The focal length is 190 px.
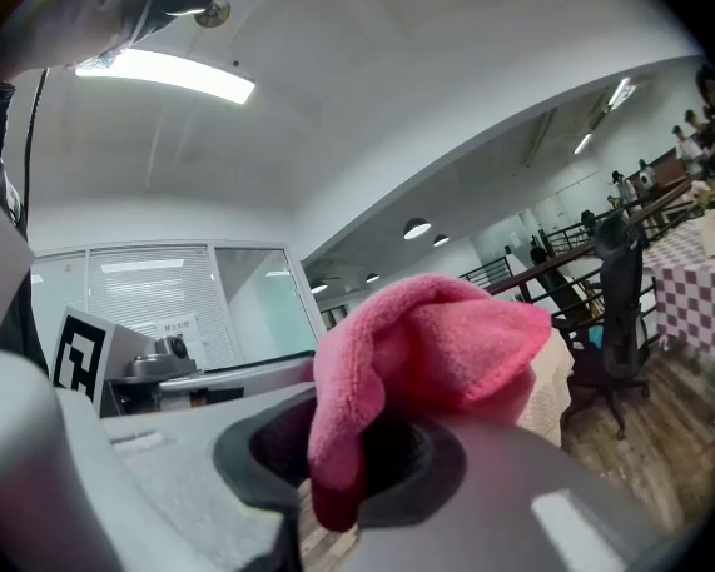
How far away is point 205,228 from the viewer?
6.140 ft

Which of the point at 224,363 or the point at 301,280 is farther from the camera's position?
the point at 301,280

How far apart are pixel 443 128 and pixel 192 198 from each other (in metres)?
3.116

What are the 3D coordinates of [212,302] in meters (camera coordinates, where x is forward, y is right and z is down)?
(1.677, -1.533, 0.168)

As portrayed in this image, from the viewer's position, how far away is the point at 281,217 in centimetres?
287.3

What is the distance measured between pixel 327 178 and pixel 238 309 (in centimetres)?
221.8

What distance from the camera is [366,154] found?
7.183ft

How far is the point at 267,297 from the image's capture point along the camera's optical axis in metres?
2.338

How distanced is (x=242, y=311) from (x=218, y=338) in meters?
0.469

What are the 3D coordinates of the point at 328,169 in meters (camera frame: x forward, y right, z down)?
(2.569, -0.416, -1.760)

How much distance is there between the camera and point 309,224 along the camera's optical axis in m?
2.802

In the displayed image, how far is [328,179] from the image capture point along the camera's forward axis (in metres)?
2.578

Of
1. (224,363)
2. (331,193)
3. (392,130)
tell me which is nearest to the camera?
(224,363)

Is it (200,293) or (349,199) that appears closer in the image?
(200,293)

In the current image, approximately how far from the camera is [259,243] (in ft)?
7.701

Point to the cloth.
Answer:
[426, 346]

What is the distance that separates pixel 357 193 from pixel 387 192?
17.27 inches

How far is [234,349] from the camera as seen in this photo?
5.512 feet
